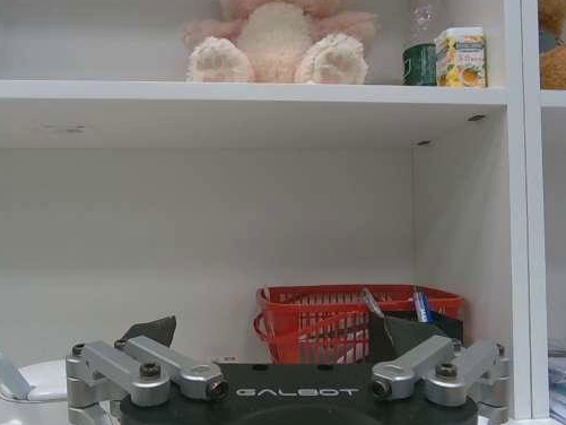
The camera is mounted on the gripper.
spatial distance the surface at column 110, row 185 to the mug at column 16, row 401: 42.1cm
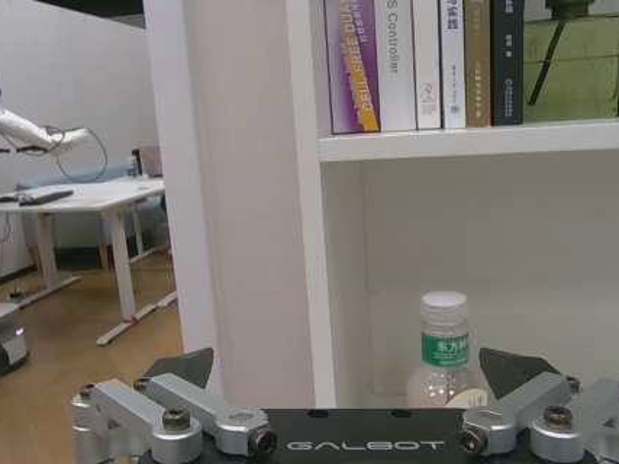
spatial distance the books at column 425, row 3 to the surface at column 458, row 312: 25.6cm
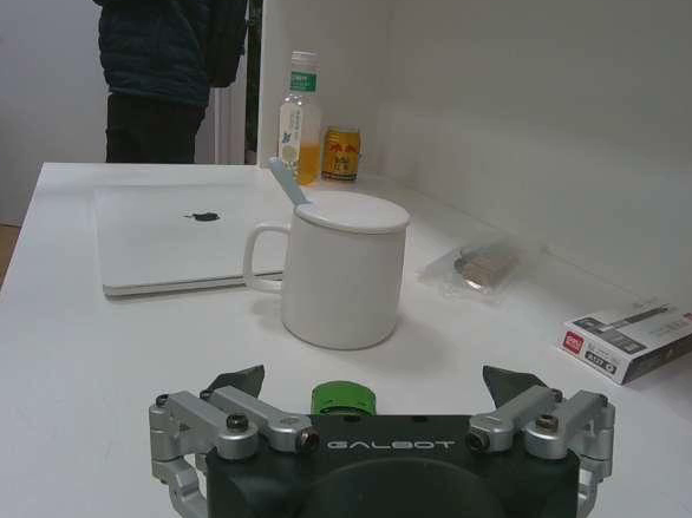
spatial distance the laptop at column 187, row 233 to the mug at column 340, row 269: 23.5cm
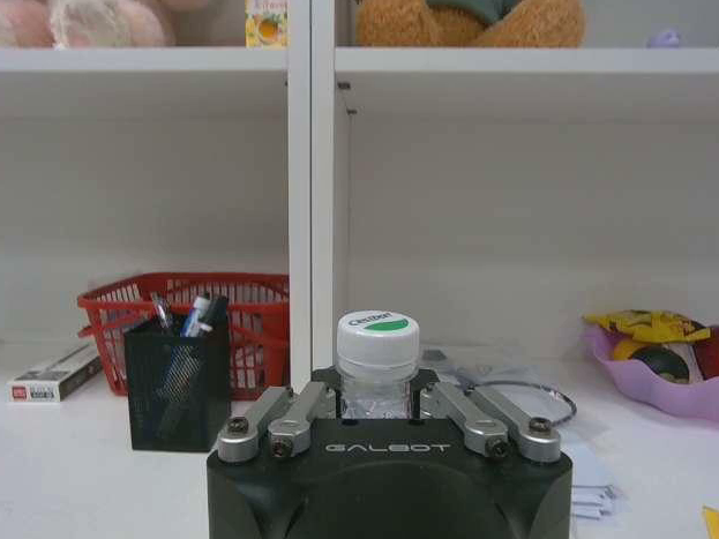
spatial distance the surface at column 699, row 419 to the red basket at column 234, row 308: 49.9cm
